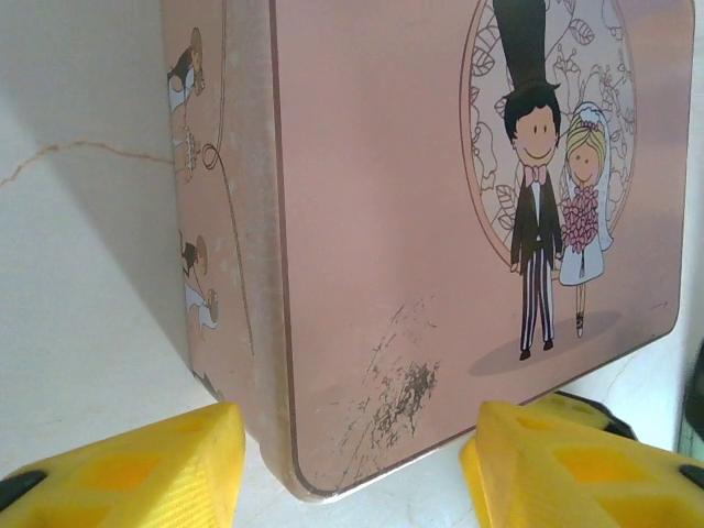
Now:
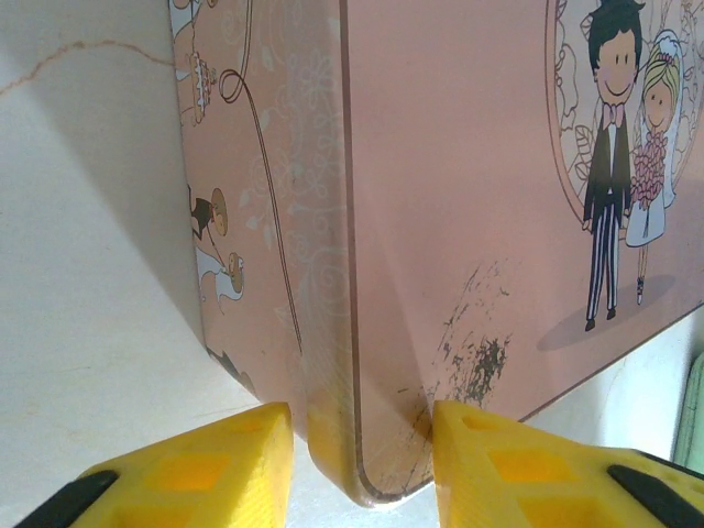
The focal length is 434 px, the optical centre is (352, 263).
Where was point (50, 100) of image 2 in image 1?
[28, 195]
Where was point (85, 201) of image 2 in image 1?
[58, 276]
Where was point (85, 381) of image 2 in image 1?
[56, 431]
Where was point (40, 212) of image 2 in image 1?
[18, 288]
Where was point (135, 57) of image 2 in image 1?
[103, 153]
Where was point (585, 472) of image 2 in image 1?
on the gripper
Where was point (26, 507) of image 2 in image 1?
out of view
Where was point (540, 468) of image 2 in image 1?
on the gripper
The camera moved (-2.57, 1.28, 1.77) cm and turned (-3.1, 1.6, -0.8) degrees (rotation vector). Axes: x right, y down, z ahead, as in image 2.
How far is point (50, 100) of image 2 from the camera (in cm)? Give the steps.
In image 1: (28, 195)
Lens distortion: small
With the camera's turn undone = (28, 195) rotated by (3.1, -1.6, 0.8) degrees = (6, 164)
Shift in y = 164 − 100 = 64 px
Pixels from centre = 164 − 263 = -99 px
Depth = (focal length × move down − pixels from centre × move ahead) / shift = (434 × 1.28 − (-99) × 1.77) / 64 = (555.52 − (-175.23)) / 64 = 730.75 / 64 = 11.4 cm
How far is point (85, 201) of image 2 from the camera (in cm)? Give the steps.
In image 1: (58, 276)
Lens distortion: small
With the camera's turn undone = (58, 276) rotated by (3.1, -1.6, 0.8) degrees = (40, 248)
Shift in y = 248 − 201 = 47 px
Pixels from centre = 248 − 263 = -15 px
Depth = (focal length × move down − pixels from centre × move ahead) / shift = (434 × 1.28 − (-15) × 1.77) / 47 = (555.52 − (-26.55)) / 47 = 582.07 / 47 = 12.4 cm
